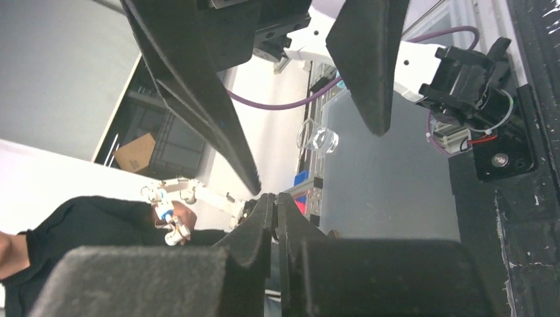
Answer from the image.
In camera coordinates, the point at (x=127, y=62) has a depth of 2314 mm.
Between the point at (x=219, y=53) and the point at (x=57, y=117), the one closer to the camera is the point at (x=219, y=53).
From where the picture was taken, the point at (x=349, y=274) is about 32 mm away.
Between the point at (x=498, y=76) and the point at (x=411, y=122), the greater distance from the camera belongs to the point at (x=411, y=122).
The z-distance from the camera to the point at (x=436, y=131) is 510 mm.
